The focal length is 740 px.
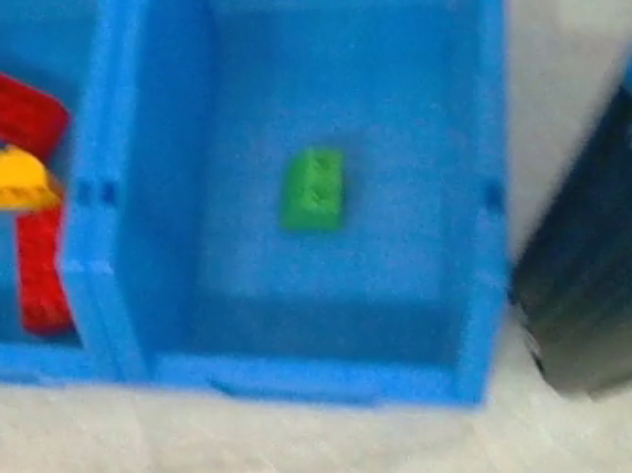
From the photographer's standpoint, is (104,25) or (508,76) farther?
(508,76)

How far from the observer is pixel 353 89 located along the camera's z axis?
41.0 cm

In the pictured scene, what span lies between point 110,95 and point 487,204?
151 millimetres

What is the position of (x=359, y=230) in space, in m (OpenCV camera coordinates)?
(0.021, -0.002, 0.383)

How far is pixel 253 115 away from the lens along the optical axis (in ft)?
1.350

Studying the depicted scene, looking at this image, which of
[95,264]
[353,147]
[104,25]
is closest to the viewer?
[95,264]

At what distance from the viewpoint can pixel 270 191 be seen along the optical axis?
39.6 centimetres

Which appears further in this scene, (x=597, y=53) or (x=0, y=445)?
(x=597, y=53)

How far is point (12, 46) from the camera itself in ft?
1.447

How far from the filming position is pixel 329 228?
379 millimetres

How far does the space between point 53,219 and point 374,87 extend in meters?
0.184

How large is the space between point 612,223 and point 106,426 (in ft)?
0.852

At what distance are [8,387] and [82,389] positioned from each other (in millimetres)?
42

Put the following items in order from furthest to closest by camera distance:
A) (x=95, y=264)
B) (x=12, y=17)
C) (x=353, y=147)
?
(x=12, y=17) > (x=353, y=147) > (x=95, y=264)

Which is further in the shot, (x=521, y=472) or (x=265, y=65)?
(x=265, y=65)

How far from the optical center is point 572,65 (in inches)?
16.04

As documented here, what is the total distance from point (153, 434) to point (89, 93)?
0.169m

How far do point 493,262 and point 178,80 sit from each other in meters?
0.172

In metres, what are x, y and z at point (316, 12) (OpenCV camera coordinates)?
(-0.001, -0.124, 0.426)

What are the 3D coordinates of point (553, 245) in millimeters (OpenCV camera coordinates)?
(82, 4, 268)

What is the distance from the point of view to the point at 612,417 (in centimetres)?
34.5

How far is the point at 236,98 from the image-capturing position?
0.416 metres

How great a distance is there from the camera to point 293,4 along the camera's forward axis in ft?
1.384
